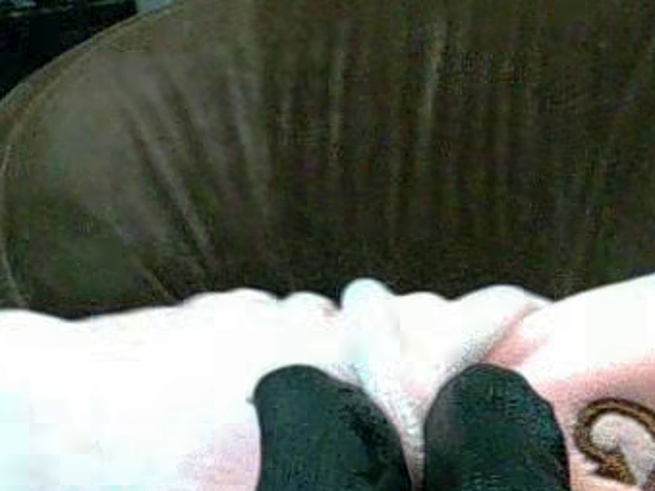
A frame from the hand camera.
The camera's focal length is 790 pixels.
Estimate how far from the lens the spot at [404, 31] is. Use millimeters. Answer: 762 millimetres.
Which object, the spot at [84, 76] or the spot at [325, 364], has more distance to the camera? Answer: The spot at [84, 76].
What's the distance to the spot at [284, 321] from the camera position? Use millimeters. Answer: 122 millimetres.
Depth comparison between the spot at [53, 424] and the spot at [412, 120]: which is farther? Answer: The spot at [412, 120].
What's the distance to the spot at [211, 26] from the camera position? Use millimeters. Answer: 845 millimetres.
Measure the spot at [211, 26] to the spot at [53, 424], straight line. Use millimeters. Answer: 766 millimetres.
